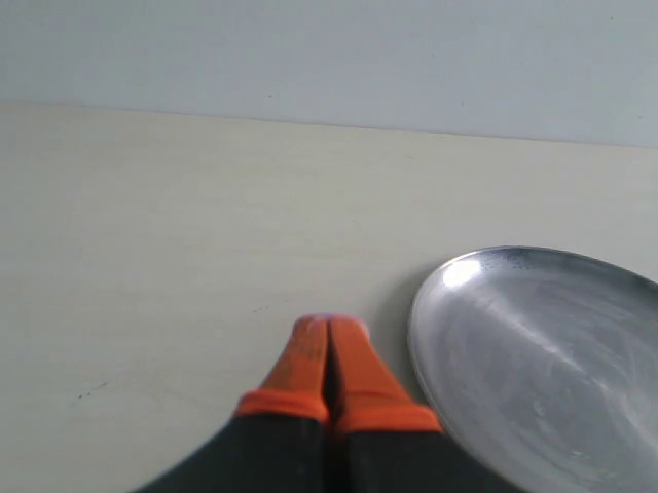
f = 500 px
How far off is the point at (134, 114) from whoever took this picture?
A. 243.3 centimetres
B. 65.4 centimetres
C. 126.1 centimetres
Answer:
B
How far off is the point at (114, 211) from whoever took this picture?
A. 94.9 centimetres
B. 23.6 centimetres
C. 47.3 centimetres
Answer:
C
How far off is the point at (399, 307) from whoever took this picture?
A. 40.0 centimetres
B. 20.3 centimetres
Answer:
A
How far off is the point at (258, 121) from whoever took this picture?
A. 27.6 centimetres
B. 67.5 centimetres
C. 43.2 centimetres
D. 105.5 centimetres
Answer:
B
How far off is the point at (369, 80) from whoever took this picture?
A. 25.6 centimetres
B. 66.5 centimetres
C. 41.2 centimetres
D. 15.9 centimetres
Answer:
B
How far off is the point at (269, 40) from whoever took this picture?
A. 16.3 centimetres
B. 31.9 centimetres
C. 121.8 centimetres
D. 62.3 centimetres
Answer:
D
